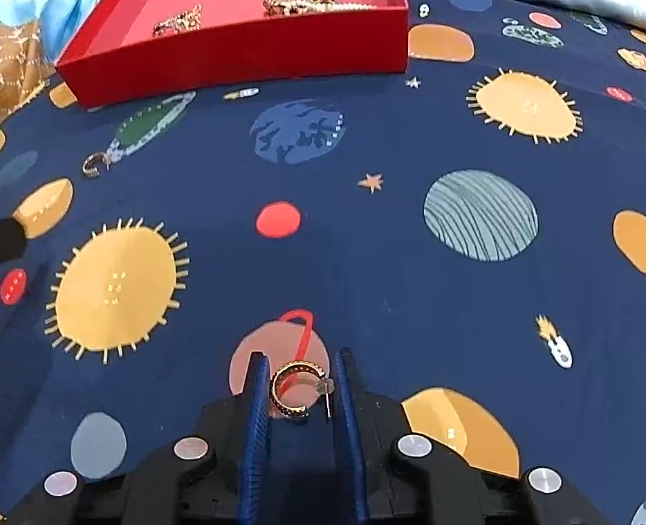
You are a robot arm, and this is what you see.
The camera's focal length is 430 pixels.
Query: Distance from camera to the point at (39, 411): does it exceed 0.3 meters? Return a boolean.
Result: false
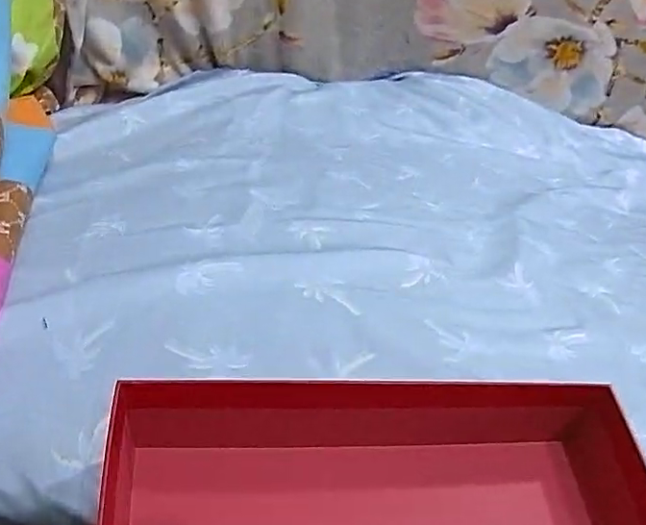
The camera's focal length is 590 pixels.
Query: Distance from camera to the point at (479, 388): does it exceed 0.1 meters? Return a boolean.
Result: true
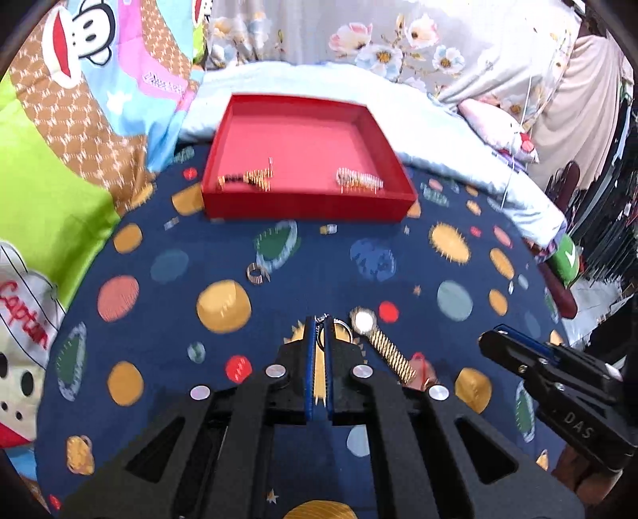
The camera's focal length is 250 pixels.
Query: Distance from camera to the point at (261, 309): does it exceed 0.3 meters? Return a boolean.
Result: false
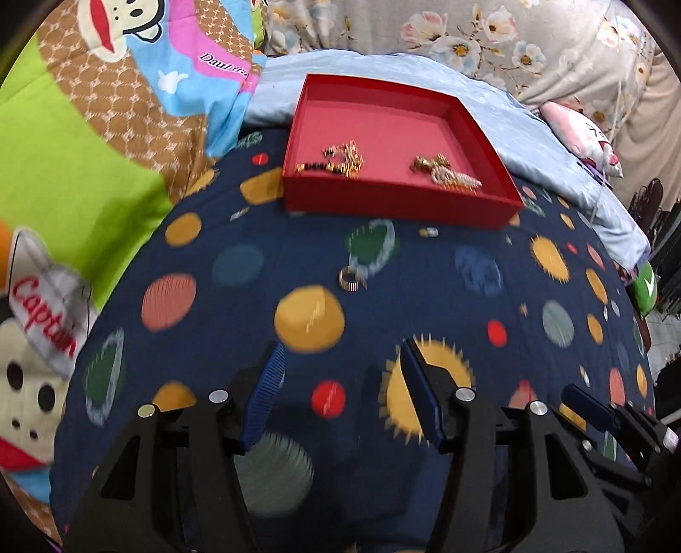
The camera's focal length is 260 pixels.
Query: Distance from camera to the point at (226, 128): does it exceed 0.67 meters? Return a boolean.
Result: false
